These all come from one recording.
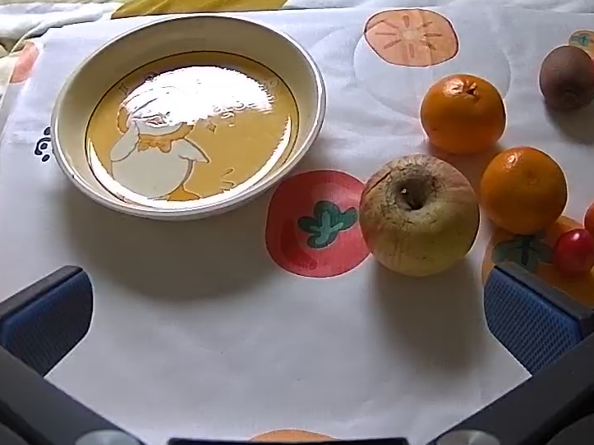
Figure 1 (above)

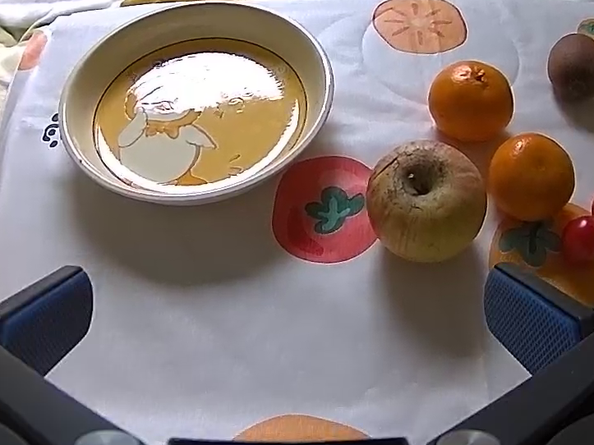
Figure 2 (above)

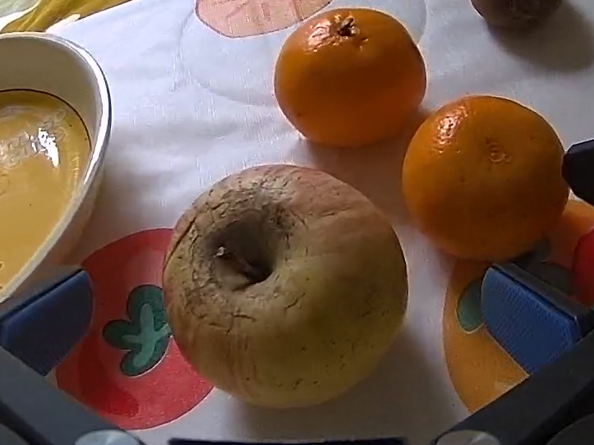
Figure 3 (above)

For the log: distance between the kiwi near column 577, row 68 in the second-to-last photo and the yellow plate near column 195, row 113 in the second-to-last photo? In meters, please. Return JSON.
{"estimate_m": 0.299}
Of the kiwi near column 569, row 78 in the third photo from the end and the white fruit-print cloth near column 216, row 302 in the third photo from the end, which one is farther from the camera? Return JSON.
{"estimate": "kiwi"}
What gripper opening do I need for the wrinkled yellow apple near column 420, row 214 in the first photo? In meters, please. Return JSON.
{"estimate_m": 0.071}
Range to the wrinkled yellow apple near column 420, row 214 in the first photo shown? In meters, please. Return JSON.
{"estimate_m": 0.344}
